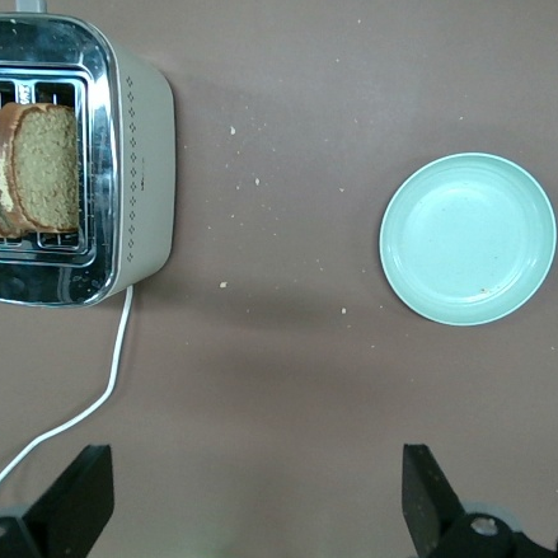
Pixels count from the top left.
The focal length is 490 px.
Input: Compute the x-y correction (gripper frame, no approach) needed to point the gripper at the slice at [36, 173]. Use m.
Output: 0.198 meters to the left, then 0.119 meters up
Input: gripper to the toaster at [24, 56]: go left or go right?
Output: Left
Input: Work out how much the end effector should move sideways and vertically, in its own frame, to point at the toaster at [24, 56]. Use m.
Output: 0.208 meters to the left, then 0.215 meters up
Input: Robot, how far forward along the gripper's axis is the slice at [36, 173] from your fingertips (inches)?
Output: 9.7 inches
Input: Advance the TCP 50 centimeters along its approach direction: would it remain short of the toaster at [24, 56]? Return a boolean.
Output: False
